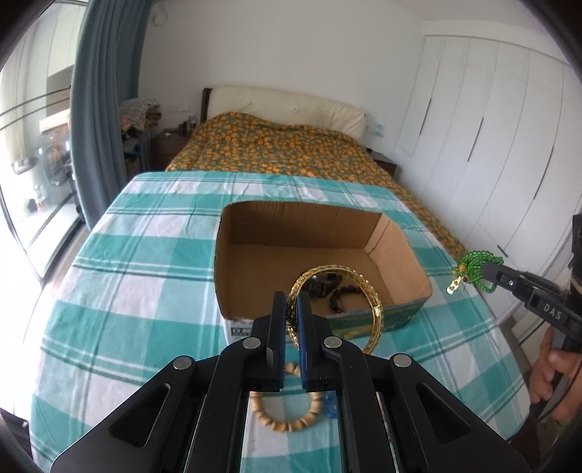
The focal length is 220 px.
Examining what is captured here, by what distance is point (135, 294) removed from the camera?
27.5 cm

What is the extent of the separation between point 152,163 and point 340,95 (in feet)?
7.082

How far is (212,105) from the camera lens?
1.822m

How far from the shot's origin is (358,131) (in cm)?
221.8

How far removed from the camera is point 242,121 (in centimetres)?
179.2

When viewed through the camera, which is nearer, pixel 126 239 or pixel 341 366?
pixel 341 366

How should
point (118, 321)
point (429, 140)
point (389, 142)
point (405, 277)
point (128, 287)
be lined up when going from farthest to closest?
point (389, 142)
point (429, 140)
point (405, 277)
point (128, 287)
point (118, 321)

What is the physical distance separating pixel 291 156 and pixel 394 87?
1773 mm

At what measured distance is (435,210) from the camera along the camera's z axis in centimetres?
200.3

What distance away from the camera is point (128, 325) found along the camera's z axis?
23.5cm

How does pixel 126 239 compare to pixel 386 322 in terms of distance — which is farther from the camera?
pixel 126 239

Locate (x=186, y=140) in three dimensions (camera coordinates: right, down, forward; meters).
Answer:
(-1.020, -0.998, 1.925)

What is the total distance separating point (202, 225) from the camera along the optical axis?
0.426m

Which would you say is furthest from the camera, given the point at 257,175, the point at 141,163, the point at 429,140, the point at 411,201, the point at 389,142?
the point at 389,142

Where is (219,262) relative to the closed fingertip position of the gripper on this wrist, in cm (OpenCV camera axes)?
(-8.6, -0.8, 14.1)

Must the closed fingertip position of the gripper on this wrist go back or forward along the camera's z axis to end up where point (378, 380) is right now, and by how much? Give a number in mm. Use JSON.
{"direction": "back", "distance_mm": 73}

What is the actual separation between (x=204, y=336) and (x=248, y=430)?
13.3 cm

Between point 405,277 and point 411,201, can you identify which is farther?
point 411,201

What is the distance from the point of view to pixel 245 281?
1.095 feet

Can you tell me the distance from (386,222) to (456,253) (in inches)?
41.09

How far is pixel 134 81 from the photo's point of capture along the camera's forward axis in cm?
147.6

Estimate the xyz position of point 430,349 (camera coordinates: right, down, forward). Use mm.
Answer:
(231, 178, 283)

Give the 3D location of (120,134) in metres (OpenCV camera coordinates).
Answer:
(-1.326, -0.834, 1.249)

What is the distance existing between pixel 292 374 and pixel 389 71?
2969 millimetres

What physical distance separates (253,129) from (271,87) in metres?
0.602

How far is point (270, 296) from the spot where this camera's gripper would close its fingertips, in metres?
0.199

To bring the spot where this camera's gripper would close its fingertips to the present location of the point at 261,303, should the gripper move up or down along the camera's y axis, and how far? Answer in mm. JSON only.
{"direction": "down", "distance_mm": 53}
